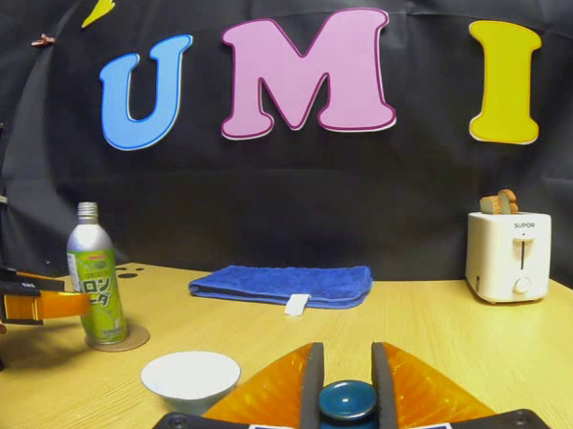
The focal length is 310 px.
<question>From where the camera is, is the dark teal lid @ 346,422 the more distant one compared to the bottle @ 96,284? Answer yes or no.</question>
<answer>No</answer>
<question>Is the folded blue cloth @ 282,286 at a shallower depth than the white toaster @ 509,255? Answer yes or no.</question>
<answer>No</answer>
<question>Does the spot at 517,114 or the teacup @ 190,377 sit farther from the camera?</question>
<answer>spot at 517,114</answer>
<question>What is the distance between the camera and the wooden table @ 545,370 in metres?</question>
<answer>0.191</answer>
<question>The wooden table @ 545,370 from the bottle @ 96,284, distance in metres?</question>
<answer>0.526</answer>
